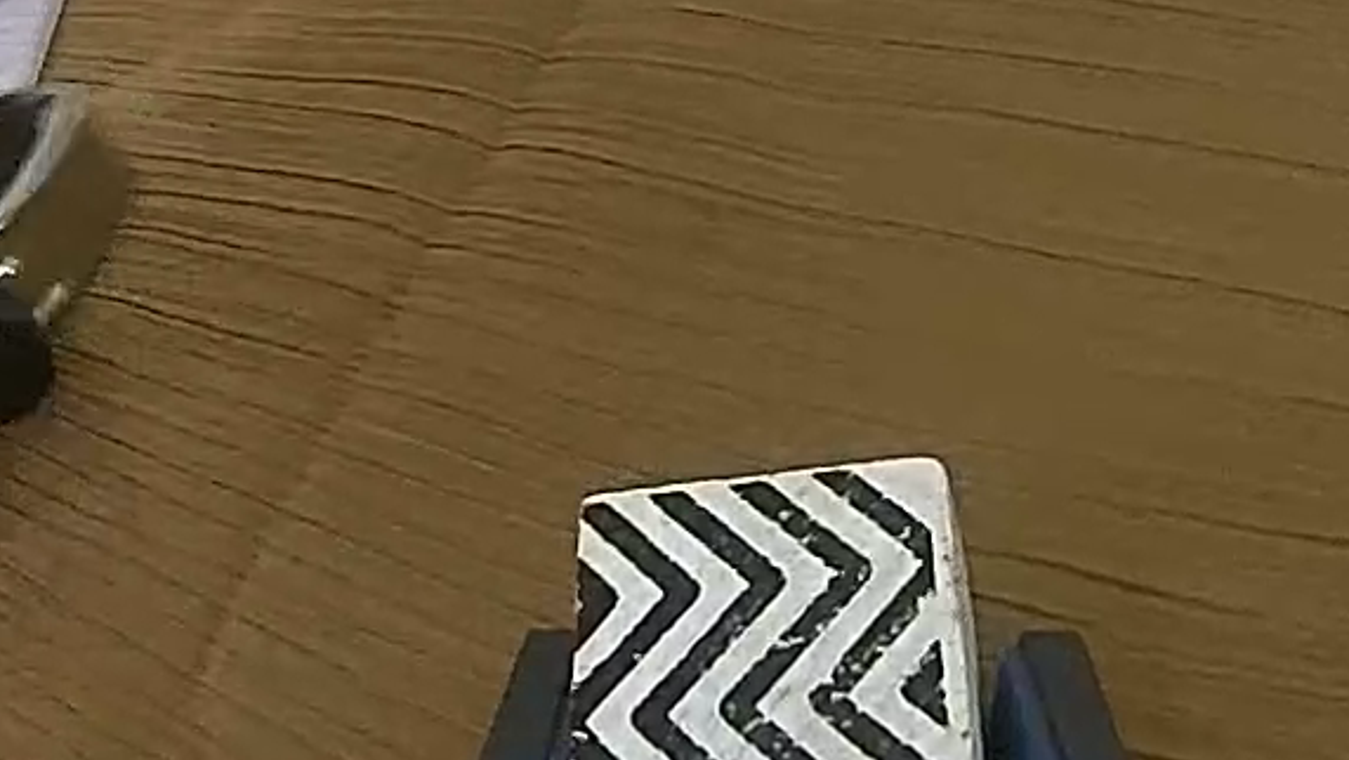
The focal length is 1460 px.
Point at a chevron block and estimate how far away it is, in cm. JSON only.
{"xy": [774, 676], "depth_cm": 10.6}
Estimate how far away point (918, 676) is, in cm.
10.6
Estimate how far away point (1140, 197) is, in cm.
18.5
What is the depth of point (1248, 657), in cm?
14.2
